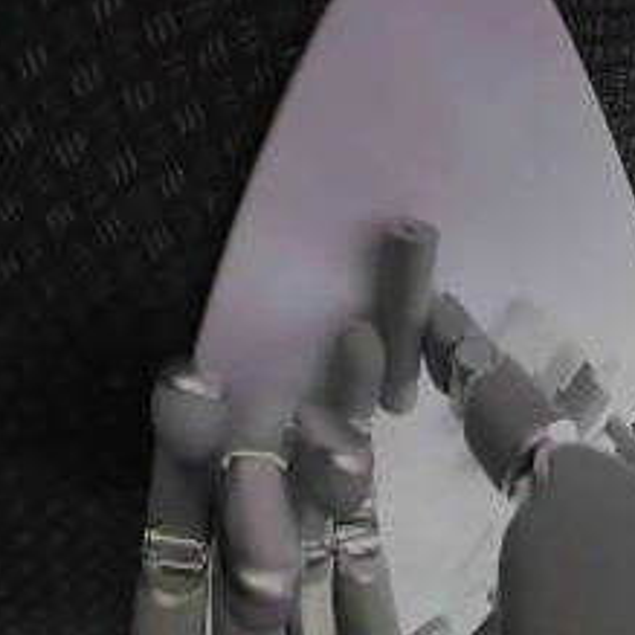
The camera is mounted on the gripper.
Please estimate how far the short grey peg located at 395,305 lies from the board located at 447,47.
Straight line: 5.9 cm.

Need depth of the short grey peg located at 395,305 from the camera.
Around 11.2 cm.

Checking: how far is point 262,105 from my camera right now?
8.8 cm or so.

